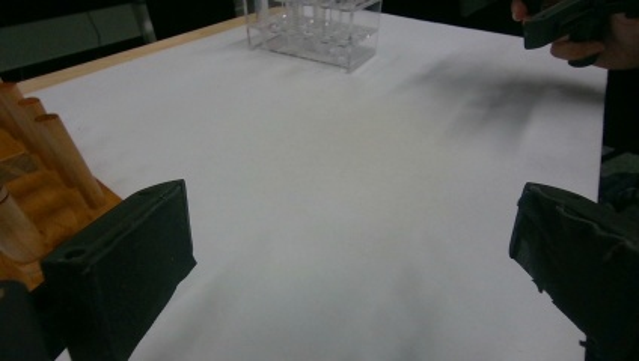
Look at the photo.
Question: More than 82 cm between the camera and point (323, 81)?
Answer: nope

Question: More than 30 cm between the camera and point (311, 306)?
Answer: nope

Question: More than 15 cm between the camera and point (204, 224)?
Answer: yep

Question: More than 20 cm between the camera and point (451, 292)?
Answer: nope

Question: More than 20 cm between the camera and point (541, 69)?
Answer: yep

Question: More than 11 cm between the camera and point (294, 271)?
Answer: yep

